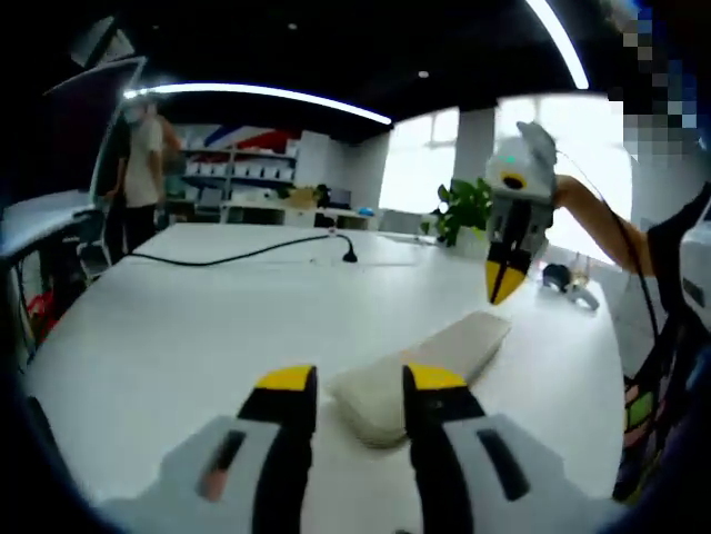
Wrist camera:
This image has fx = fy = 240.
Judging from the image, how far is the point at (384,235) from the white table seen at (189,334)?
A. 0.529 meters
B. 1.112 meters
B. 1.112 meters
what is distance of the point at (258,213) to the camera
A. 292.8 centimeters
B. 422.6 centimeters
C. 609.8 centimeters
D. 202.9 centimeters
A. 292.8 centimeters
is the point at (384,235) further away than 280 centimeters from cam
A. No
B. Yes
A. No
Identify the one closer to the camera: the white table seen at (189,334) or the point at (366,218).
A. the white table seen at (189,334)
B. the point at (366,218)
A. the white table seen at (189,334)
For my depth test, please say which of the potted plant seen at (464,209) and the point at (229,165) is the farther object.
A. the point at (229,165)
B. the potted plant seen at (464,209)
A. the point at (229,165)
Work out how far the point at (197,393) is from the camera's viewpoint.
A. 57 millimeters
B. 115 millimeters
B. 115 millimeters
